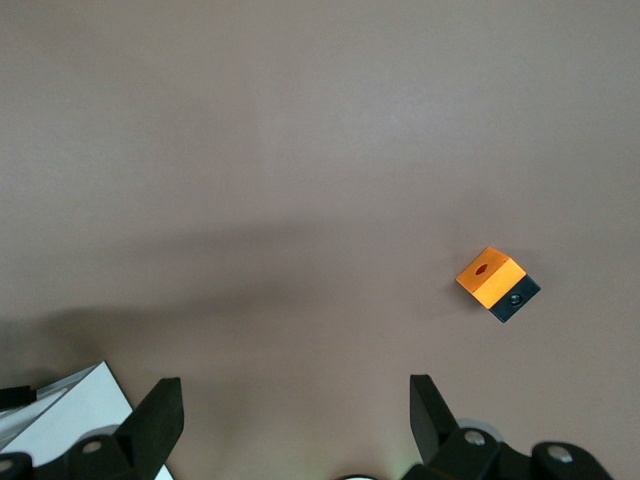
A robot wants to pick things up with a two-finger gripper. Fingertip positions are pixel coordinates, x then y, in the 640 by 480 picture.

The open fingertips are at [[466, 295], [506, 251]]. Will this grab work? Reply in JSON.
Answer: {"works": true}

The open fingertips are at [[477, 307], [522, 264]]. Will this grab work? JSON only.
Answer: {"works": true}

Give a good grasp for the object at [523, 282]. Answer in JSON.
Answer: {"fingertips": [[482, 310], [512, 256]]}

